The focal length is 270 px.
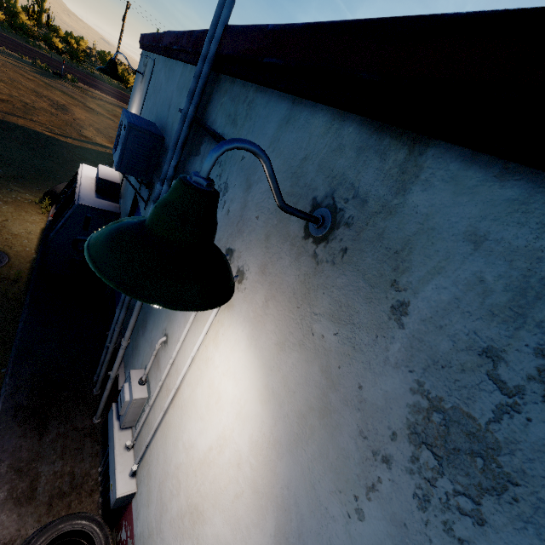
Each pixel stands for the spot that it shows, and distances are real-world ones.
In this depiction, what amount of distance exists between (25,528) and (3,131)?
12.1 m

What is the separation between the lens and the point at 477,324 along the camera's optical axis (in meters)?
0.64

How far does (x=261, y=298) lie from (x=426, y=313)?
74cm

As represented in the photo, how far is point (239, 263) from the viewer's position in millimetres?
1506

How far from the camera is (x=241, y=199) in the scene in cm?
160

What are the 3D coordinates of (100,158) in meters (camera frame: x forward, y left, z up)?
(11.40, 7.18, 4.76)

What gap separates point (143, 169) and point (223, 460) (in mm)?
3021

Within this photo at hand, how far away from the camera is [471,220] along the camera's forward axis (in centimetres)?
68

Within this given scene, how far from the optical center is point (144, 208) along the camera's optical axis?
135 inches

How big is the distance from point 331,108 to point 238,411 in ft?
4.68

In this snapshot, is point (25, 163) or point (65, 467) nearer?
point (65, 467)

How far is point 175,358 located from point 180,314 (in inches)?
12.4

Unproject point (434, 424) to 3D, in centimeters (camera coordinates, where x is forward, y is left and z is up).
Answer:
(68, -40, -38)

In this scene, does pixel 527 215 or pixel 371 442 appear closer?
pixel 527 215

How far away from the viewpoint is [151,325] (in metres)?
2.56

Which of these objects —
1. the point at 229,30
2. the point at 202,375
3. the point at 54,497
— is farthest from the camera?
the point at 54,497

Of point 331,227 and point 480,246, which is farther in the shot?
point 331,227

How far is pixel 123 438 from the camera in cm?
246

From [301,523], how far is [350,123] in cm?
145

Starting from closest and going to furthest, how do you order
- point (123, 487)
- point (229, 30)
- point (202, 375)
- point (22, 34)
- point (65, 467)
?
1. point (202, 375)
2. point (229, 30)
3. point (123, 487)
4. point (65, 467)
5. point (22, 34)

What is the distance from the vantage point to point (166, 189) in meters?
2.46

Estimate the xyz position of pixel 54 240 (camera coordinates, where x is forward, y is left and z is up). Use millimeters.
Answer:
(4555, 3651, 534)

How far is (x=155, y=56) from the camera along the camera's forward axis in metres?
4.51
